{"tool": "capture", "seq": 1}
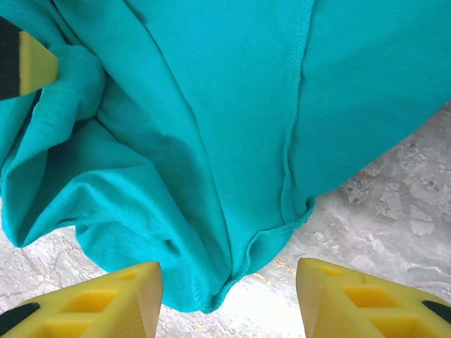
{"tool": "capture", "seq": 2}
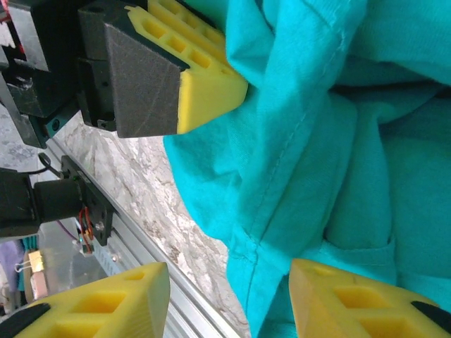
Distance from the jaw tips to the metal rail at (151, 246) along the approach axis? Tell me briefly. Roughly 7 in.
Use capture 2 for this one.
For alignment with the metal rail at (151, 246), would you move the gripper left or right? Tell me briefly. Hmm, left.
